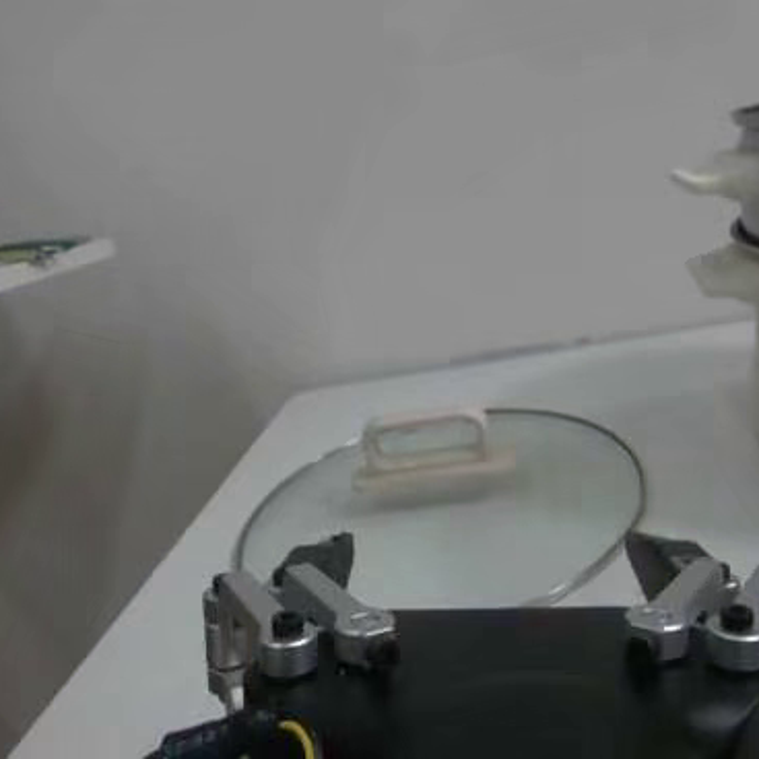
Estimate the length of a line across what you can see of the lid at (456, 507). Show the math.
Actual span ≈ 29.2 cm
Edge pixels: (253, 512), (645, 504)
Apparent span = √((645 − 253)² + (512 − 504)²) = 392 px
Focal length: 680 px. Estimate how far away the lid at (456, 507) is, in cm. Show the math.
Distance from the camera = focal length × actual span ÷ apparent span = 680 × 29.2 ÷ 392 = 50.7 cm
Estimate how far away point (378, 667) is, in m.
0.15
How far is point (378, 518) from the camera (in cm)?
47.7
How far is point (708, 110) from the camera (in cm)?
65.5
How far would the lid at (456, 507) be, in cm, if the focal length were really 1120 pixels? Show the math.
Distance from the camera = focal length × actual span ÷ apparent span = 1120 × 29.2 ÷ 392 = 83.4 cm
